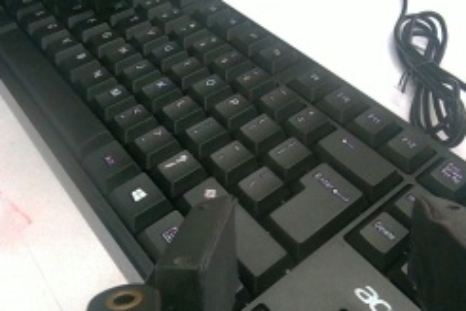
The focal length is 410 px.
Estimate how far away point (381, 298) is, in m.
0.136
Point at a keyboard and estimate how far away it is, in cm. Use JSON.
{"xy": [182, 112], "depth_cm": 18.2}
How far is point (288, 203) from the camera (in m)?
0.153
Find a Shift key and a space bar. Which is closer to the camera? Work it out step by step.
Shift key: pixel (328, 203), depth: about 15.3 cm
Space bar: pixel (82, 131), depth: about 17.8 cm
Depths: 15.3 < 17.8
Answer: Shift key
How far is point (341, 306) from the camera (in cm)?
13.4
